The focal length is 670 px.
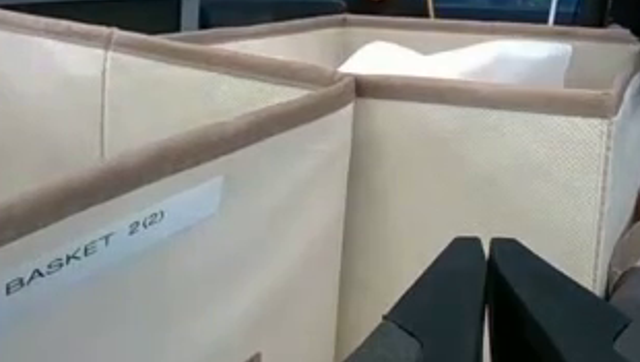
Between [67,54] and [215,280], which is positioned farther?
[67,54]

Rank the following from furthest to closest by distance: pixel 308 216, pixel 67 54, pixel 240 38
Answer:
1. pixel 240 38
2. pixel 67 54
3. pixel 308 216

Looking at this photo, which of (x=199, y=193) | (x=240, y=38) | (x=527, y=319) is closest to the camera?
(x=527, y=319)

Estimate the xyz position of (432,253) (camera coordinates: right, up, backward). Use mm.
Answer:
(49, -31, -286)

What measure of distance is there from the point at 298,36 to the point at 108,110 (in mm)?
221

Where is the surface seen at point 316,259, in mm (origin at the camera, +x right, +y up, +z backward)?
(0, -32, -277)

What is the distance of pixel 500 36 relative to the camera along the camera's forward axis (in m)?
0.53

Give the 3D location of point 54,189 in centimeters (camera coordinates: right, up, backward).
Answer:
(-5.6, -0.2, -15.0)

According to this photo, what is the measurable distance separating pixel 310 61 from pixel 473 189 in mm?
307

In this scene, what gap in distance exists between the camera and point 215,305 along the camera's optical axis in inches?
8.58

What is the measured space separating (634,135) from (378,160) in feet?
0.43

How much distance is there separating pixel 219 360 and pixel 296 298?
49 millimetres

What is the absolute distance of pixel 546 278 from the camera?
0.09 meters

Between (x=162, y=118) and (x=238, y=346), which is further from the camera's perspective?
(x=162, y=118)

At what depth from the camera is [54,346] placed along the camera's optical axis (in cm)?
16.2

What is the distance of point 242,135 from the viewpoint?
20.6 centimetres

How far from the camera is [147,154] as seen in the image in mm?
174

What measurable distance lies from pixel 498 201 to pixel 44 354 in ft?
0.56

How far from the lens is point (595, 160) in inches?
9.52

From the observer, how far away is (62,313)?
161mm

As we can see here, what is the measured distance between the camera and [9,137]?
382 mm

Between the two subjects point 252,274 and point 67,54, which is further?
point 67,54
